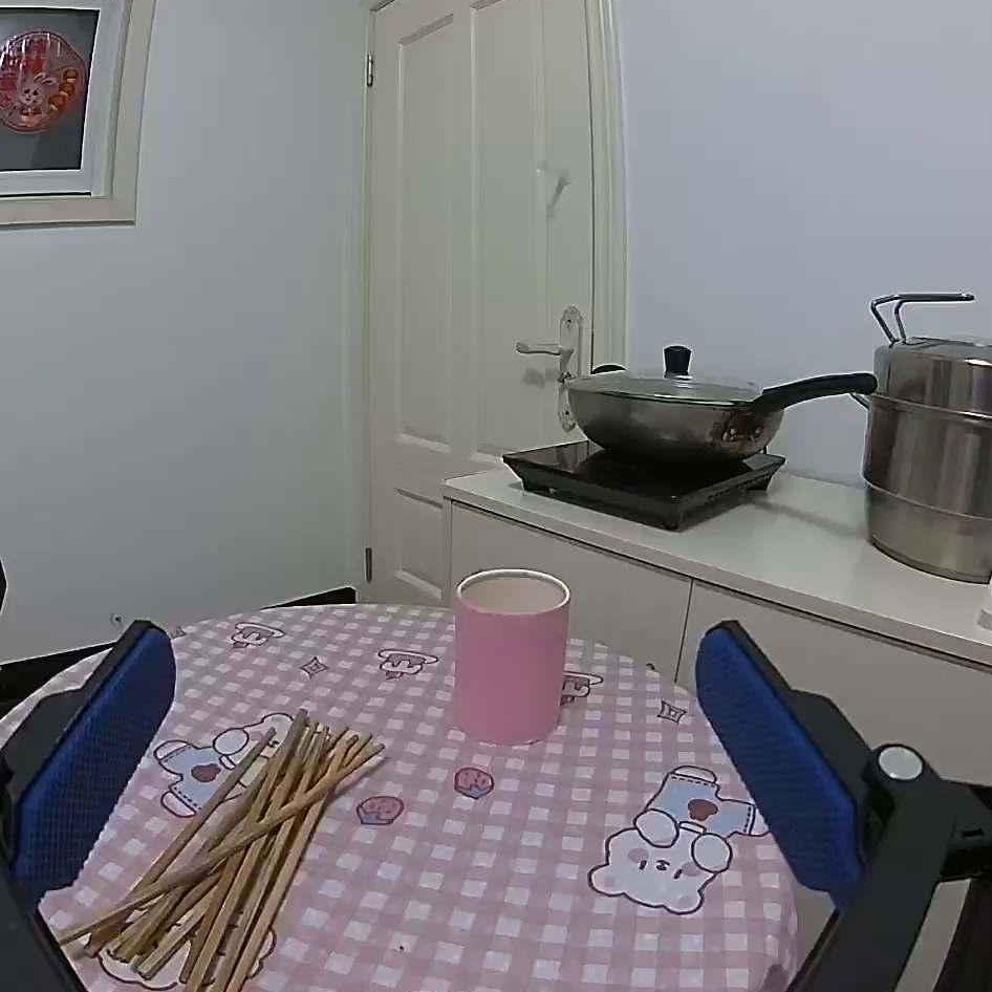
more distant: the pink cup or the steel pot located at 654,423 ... The steel pot
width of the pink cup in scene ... 7.7 centimetres
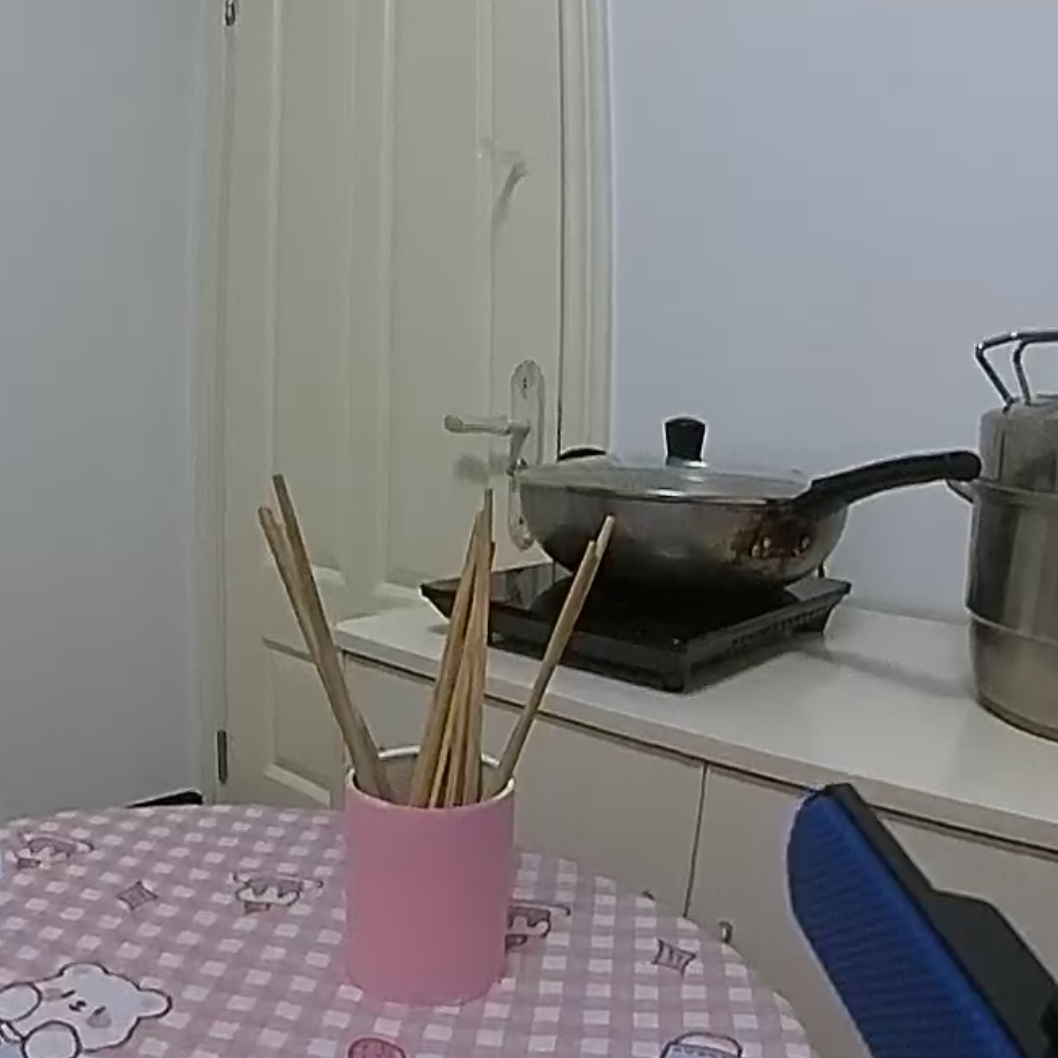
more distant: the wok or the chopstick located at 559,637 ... The wok
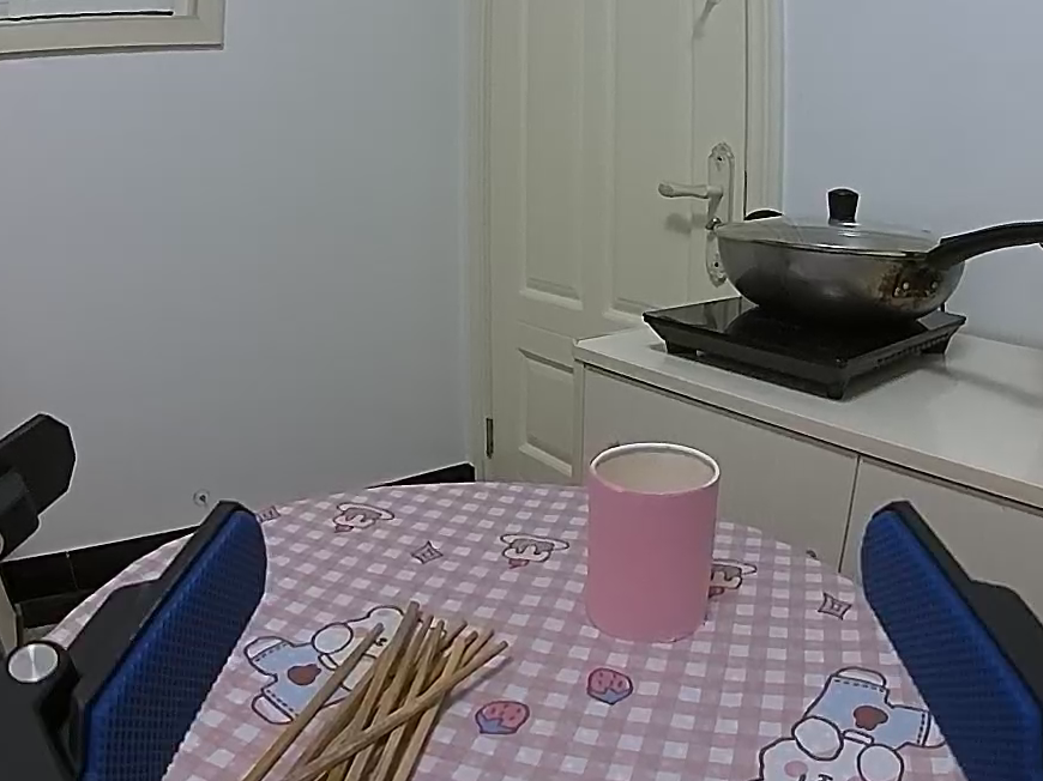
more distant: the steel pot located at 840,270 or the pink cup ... The steel pot
